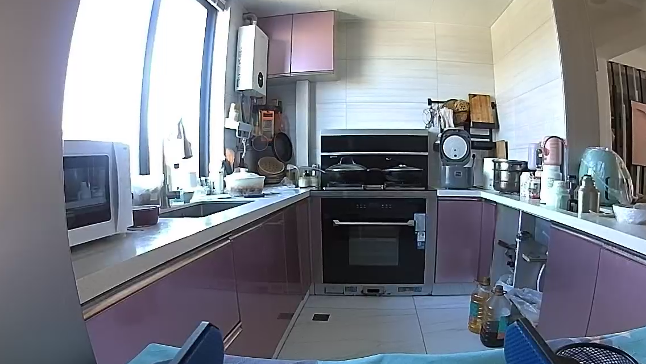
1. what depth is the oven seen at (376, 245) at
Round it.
257 centimeters
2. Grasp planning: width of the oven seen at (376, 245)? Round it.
86 centimeters
